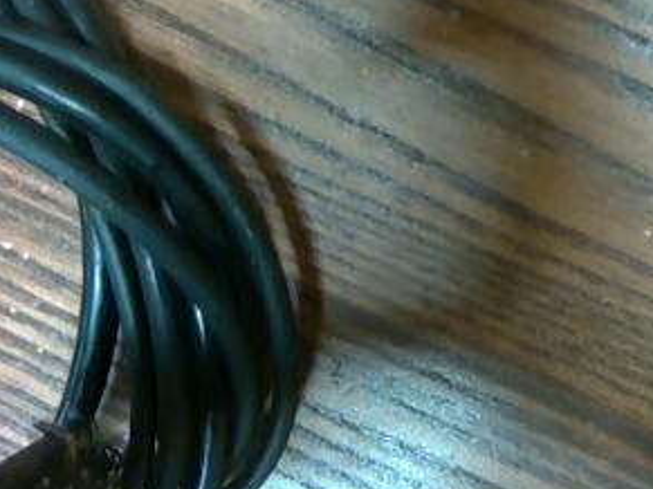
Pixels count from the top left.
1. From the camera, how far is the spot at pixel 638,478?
3.8 in
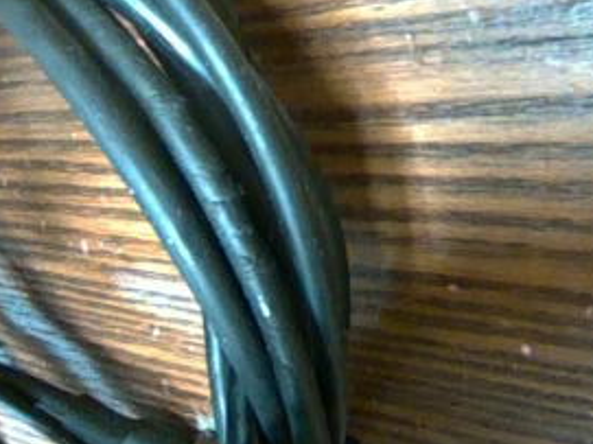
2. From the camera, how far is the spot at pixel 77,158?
4.2 in
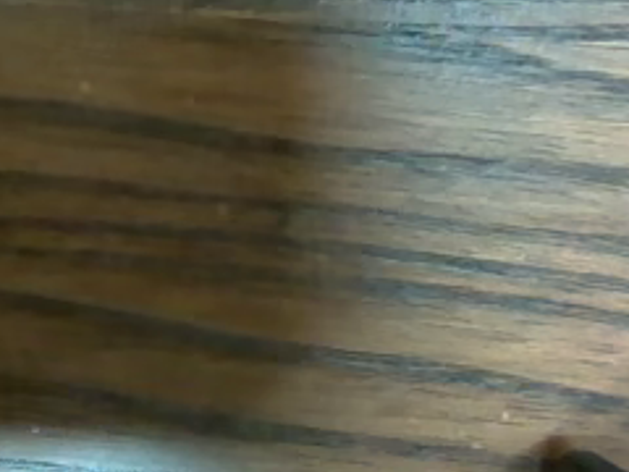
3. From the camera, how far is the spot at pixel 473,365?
3.9 in
